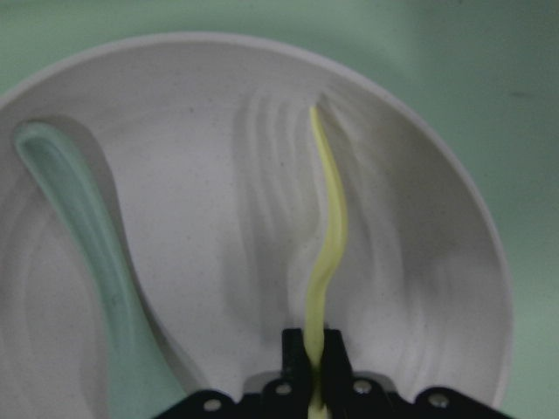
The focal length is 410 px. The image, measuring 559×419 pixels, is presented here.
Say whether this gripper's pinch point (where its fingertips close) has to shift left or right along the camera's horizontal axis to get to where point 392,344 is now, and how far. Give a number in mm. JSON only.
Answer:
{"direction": "right", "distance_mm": 30}

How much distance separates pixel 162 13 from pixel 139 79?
27 mm

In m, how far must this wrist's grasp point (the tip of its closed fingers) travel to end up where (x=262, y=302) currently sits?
0.032

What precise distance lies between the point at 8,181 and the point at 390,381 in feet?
0.503

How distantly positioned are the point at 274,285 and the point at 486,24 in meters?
0.116

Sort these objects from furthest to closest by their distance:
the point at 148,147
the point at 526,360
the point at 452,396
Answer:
1. the point at 526,360
2. the point at 148,147
3. the point at 452,396

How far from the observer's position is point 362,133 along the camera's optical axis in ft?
0.420

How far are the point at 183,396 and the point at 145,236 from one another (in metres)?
0.064

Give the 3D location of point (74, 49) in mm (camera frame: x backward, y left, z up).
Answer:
(-132, 67, 53)

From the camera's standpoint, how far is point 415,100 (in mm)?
141

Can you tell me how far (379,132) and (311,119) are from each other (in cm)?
2.2

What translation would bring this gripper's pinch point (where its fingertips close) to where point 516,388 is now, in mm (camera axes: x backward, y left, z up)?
(-2, -83, -14)

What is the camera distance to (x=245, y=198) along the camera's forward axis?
0.471ft

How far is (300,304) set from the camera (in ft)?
0.497

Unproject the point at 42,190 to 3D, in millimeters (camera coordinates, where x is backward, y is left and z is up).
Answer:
(-136, 80, 7)

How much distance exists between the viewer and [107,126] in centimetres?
13.3

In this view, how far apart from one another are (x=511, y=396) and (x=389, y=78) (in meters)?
0.135

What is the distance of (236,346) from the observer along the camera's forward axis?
0.507 ft

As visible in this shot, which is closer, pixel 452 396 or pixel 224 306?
pixel 452 396

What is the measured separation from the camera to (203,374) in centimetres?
15.6

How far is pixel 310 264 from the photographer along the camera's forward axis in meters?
0.149

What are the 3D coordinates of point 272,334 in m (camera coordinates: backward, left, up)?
(-0.154, 0.003, -0.047)

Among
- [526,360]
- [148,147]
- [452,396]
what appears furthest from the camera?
[526,360]

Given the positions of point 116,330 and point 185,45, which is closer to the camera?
point 185,45

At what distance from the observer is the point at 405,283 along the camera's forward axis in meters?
0.148
